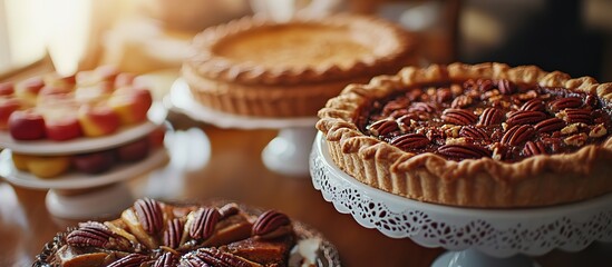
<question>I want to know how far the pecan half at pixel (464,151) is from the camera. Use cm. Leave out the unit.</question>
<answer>83.3</answer>
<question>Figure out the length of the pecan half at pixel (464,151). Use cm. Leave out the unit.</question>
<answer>3.9</answer>
